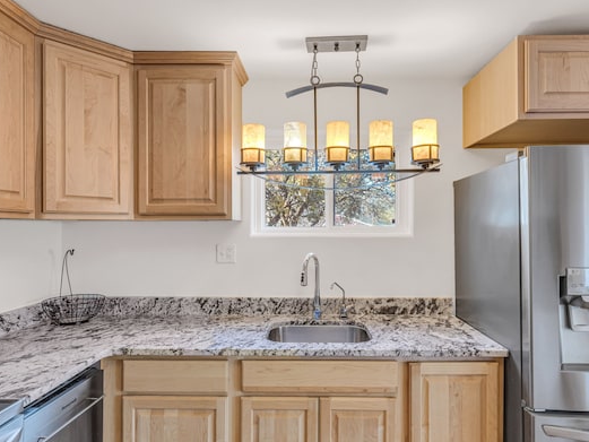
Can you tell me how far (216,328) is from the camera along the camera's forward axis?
6.98 ft

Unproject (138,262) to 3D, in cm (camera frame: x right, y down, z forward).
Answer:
(-90, 24, 249)

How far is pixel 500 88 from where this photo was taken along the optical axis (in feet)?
6.33

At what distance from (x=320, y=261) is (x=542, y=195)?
4.10 ft

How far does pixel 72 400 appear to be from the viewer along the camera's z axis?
5.22ft

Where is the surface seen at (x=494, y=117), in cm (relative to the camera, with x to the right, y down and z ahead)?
(97, -50, 199)

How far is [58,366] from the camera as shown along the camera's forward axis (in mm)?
1561

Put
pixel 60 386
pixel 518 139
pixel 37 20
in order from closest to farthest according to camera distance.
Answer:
pixel 60 386 → pixel 37 20 → pixel 518 139

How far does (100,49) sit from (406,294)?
2.01 meters

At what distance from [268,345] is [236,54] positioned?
1400mm

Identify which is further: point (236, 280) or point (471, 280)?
point (236, 280)

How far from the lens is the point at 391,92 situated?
2.43 m

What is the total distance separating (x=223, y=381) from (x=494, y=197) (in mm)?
1401

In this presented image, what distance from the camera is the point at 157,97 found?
2.13 m

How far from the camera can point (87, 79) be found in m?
2.01

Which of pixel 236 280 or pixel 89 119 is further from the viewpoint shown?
pixel 236 280

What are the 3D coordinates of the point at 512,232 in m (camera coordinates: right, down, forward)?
(0.87, 0.05, 1.64)

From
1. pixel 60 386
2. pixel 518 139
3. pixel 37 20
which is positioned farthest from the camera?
pixel 518 139

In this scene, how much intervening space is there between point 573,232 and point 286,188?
152cm

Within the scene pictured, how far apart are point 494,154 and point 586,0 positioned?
3.09 feet

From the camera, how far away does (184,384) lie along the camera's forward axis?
1786 millimetres

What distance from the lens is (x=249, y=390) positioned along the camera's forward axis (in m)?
1.78
